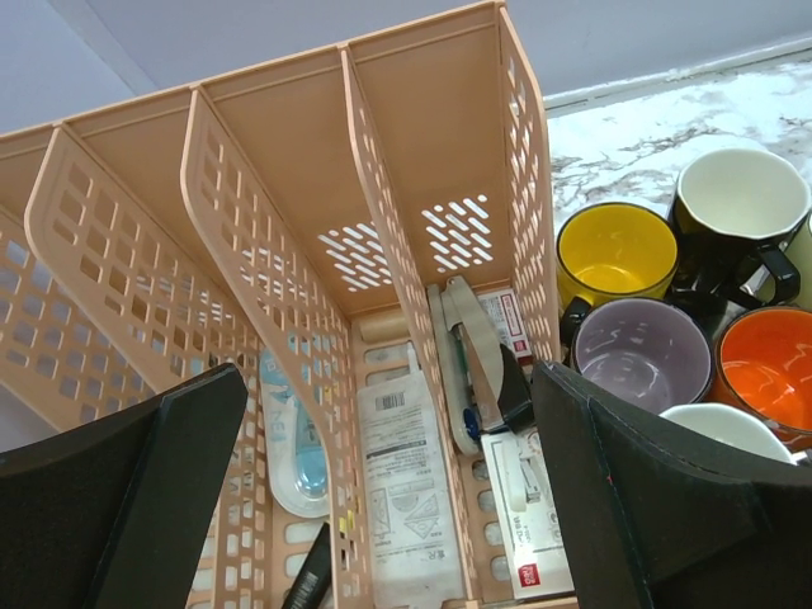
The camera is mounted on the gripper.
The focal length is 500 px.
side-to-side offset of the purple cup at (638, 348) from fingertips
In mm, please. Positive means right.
189
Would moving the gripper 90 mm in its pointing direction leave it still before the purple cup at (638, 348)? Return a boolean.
True
